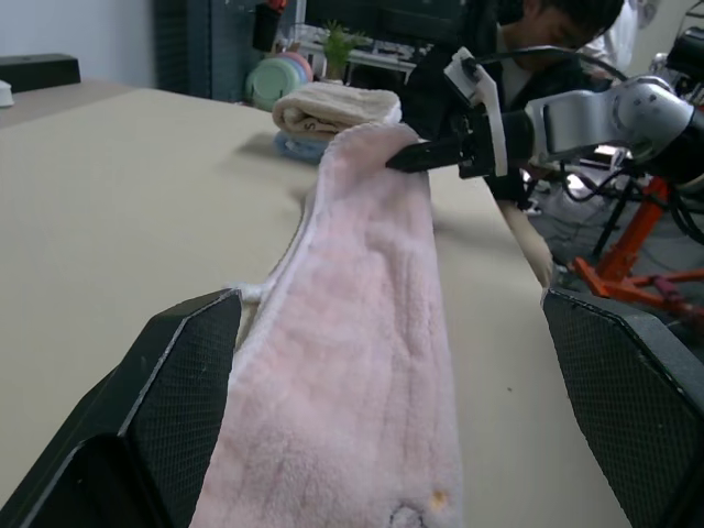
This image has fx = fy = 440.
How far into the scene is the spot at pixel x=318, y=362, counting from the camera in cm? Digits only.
23.5
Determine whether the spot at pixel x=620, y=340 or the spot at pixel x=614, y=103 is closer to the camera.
spot at pixel x=620, y=340
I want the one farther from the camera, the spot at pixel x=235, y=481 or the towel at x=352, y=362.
towel at x=352, y=362
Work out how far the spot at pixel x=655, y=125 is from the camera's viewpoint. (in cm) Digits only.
37.3
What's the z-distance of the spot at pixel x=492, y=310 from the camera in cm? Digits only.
32.7
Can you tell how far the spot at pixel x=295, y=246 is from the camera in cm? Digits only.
35.0
